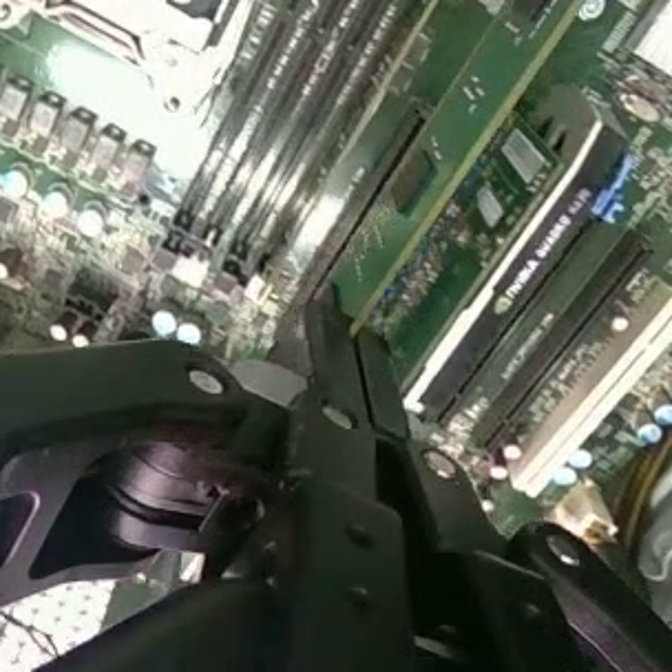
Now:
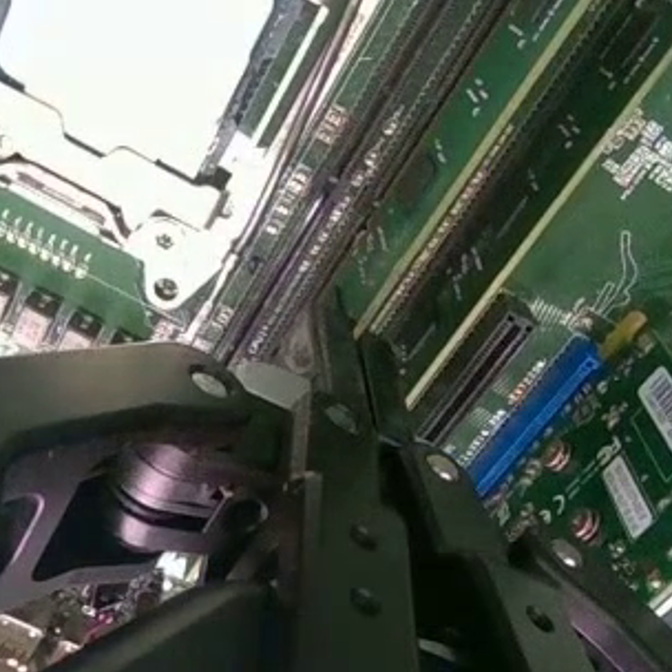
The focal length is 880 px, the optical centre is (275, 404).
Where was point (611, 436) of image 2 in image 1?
[485, 183]
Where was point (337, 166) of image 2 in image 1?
[291, 2]
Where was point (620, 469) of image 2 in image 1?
[488, 198]
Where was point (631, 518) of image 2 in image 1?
[490, 219]
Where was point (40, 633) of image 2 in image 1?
hidden
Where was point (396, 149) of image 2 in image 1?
out of view
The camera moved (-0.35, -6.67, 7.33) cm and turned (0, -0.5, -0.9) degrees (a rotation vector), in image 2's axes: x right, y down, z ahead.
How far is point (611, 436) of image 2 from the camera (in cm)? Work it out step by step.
Match in image 1: (485, 183)
Lens distortion: small
Without the rotation = (485, 183) rotated by (0, 0.5, 0.9) degrees = (497, 186)
Shift in y = 186 - 436 = -250 px
Pixels from centre = 186 - 404 = -218 px
Depth = (focal length * move down - pixels from centre * move ahead) / shift = (880 * (-6.67) - (-218) * 7.33) / (-250) = (-5869.6 - (-1597.94)) / (-250) = -4271.66 / (-250) = 17.1 cm
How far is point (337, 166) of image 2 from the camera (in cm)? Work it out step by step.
Match in image 1: (291, 2)
Lens distortion: small
Without the rotation = (291, 2) rotated by (0, 0.5, 0.9) degrees = (305, 2)
Shift in y = 2 - 166 = -164 px
Pixels from centre = 2 - 404 = -402 px
Depth = (focal length * move down - pixels from centre * move ahead) / shift = (880 * (-6.67) - (-402) * 7.33) / (-164) = (-5869.6 - (-2946.66)) / (-164) = -2922.94 / (-164) = 17.8 cm
